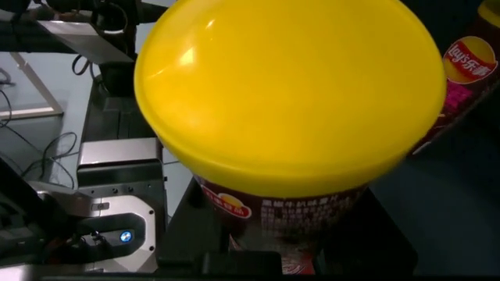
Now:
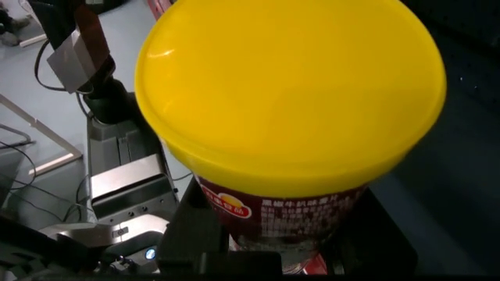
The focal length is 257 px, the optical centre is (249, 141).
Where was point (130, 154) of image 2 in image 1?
[130, 131]
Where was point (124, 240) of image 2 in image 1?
[102, 216]
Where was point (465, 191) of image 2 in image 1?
[447, 259]
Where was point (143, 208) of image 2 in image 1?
[129, 188]
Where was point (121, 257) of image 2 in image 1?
[96, 233]
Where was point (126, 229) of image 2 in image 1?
[107, 204]
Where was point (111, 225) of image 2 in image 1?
[92, 197]
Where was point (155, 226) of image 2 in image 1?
[137, 210]
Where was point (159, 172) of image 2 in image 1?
[155, 157]
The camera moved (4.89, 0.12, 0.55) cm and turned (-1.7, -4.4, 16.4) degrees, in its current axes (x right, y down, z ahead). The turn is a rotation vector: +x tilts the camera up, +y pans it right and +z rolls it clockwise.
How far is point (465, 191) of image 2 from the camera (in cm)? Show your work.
Same point in image 1: (447, 259)
Lens distortion: small
Without the rotation = (447, 259) rotated by (1.7, 4.4, -16.4) degrees = (505, 191)
Parallax in x = 505 - 465 = 40 px
Pixels from centre = 505 - 249 = 256 px
Depth = (focal length × move right - pixels from centre × move ahead) / parallax = (257 × 4.89 - 256 × 0.55) / 40 = (1256.73 - 140.8) / 40 = 1115.93 / 40 = 27.9 cm
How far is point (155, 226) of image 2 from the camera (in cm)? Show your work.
Same point in image 1: (137, 210)
Lens distortion: small
Without the rotation = (137, 210) rotated by (1.7, 4.4, -16.4) degrees = (182, 225)
Parallax in x = 182 - 155 = 27 px
Pixels from centre = 182 - 249 = -67 px
Depth = (focal length × move right - pixels from centre × move ahead) / parallax = (257 × 4.89 - (-67) × 0.55) / 27 = (1256.73 - (-36.85)) / 27 = 1293.58 / 27 = 47.9 cm
